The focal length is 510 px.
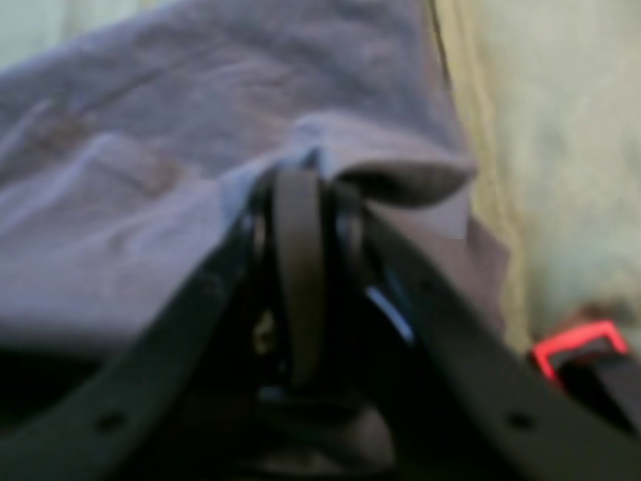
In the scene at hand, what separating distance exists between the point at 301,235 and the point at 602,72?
0.176 metres

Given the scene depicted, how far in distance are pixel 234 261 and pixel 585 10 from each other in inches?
8.31

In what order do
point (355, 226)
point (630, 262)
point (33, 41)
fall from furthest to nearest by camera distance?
point (33, 41) → point (630, 262) → point (355, 226)

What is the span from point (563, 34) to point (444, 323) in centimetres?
19.5

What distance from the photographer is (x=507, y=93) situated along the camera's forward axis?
210 millimetres

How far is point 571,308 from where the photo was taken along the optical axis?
176 millimetres

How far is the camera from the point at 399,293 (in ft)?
0.267

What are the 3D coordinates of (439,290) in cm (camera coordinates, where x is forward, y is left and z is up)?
(8.1, -1.9, -0.8)

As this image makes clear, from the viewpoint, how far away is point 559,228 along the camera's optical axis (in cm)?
18.8

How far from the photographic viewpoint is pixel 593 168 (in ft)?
0.638

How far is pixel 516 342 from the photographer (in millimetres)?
175

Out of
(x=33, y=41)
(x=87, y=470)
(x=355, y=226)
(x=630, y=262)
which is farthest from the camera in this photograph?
(x=33, y=41)

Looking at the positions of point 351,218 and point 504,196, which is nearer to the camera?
point 351,218

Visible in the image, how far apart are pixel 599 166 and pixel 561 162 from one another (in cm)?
1.4

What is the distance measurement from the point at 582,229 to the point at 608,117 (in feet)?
0.164

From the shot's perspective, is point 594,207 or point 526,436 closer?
point 526,436

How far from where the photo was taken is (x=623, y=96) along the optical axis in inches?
8.01

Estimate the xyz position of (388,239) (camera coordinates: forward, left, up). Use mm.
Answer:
(95, -13, 0)

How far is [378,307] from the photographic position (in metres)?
0.086

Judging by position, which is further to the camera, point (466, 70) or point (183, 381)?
point (466, 70)

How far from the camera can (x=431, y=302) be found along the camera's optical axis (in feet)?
0.256

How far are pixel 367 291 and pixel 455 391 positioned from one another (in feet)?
0.100

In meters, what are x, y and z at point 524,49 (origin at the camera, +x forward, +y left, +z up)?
(0.216, -0.087, 0.081)
